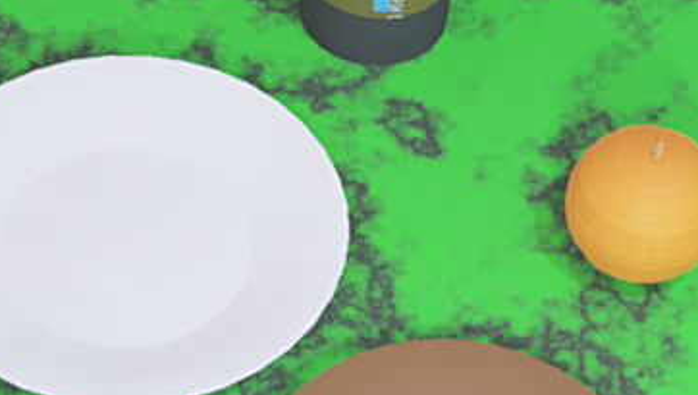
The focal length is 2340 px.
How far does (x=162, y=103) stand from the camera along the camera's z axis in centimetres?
130.3

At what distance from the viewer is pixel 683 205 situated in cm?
120.9

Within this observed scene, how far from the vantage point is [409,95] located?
4.389 feet

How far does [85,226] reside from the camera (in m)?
1.26

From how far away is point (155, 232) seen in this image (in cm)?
125.8

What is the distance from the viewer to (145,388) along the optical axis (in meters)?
1.18

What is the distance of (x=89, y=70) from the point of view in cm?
130.4
